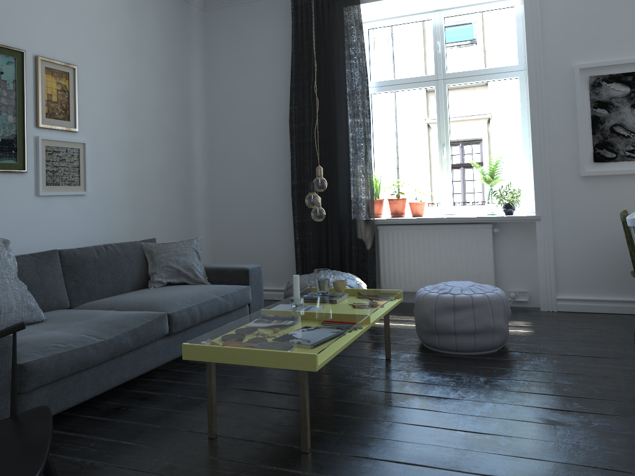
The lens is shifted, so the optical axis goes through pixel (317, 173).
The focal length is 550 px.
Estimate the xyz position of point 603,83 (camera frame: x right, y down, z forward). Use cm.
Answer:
(225, -71, 430)

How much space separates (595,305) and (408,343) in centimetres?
171

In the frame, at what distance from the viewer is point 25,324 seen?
2.78 m

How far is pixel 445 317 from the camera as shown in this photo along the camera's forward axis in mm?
3326

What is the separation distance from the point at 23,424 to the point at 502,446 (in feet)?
5.49

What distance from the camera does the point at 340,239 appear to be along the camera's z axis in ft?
16.3

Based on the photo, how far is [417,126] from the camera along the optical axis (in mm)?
5342

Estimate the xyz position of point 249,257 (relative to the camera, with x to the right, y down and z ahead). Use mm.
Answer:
(-678, 844, 5448)

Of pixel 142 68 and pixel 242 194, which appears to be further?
pixel 242 194

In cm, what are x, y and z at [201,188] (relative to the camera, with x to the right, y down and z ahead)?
(-117, 16, 551)

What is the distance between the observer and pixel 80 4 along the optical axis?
13.6 ft

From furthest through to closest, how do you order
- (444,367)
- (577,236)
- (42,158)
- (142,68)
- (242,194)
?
(242,194), (142,68), (577,236), (42,158), (444,367)

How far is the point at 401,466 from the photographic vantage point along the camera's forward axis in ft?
6.49

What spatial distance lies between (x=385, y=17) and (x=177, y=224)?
286 cm

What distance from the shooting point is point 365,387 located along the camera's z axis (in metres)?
2.81

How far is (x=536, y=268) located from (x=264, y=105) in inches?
114

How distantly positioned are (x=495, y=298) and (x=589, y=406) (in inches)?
37.3

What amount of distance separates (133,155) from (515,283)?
11.2 ft

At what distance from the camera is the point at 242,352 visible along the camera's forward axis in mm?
2151

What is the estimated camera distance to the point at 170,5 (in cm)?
519

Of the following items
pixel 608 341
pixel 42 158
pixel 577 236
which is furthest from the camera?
pixel 577 236

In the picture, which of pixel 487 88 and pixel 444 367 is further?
pixel 487 88
